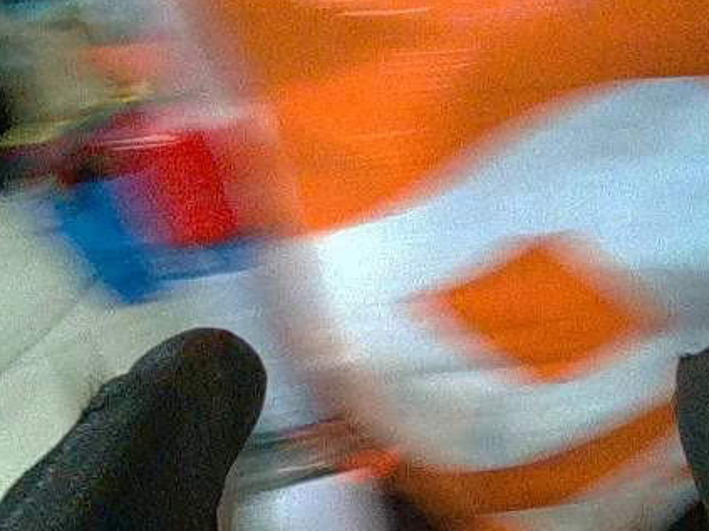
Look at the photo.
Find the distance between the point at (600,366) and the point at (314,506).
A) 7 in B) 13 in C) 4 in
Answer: A) 7 in
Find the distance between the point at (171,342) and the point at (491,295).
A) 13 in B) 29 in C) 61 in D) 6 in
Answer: D) 6 in
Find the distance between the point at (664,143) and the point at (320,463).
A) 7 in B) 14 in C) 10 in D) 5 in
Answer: C) 10 in
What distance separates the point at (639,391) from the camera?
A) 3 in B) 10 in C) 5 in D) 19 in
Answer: B) 10 in
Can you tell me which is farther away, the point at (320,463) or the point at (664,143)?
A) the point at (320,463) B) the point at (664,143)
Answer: A) the point at (320,463)
